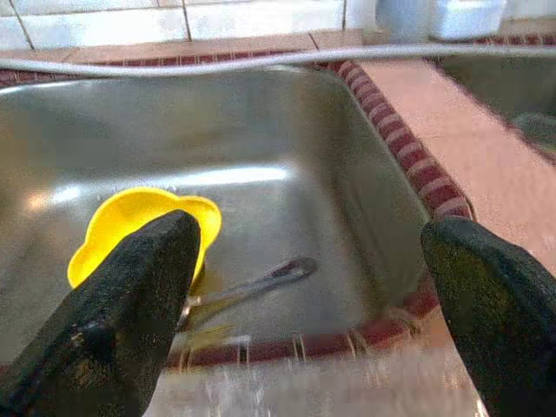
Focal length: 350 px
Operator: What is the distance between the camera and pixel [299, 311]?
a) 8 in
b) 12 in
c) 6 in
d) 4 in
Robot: b
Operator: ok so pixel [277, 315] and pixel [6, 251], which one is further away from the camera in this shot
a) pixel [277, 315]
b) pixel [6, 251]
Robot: b
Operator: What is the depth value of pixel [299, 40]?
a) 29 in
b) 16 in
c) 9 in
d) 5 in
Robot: b
